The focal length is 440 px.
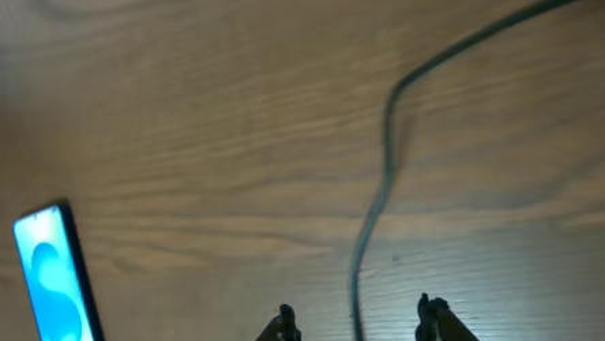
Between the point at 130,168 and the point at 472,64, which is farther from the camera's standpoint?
the point at 130,168

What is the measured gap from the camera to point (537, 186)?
0.776 ft

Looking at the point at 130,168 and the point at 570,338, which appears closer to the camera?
the point at 570,338

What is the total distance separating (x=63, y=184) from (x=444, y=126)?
0.341m

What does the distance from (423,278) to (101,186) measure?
28.2 centimetres

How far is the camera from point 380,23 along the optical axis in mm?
276

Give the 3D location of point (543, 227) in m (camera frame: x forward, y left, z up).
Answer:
(0.236, -0.136, -0.032)

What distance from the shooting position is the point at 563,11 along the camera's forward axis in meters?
0.228

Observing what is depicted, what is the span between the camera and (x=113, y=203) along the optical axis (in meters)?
0.389

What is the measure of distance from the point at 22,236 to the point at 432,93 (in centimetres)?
39.4

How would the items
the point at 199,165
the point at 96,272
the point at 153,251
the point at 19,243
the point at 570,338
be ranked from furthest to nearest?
the point at 19,243
the point at 96,272
the point at 153,251
the point at 199,165
the point at 570,338

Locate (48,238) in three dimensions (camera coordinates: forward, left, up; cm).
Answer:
(41.5, 22.6, -6.1)

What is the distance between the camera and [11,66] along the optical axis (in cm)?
44.3

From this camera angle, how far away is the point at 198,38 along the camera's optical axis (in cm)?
34.1

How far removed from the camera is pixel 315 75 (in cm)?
29.8

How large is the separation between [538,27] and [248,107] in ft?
0.634

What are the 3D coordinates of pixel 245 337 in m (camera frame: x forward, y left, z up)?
(0.332, 0.041, -0.125)

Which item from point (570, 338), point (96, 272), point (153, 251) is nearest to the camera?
point (570, 338)

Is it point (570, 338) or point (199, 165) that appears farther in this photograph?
point (199, 165)

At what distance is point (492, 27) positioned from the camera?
9.66 inches

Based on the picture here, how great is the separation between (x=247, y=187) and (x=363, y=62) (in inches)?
4.78

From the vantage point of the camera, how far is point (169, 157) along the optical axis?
0.359 meters

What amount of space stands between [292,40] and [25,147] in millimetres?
294
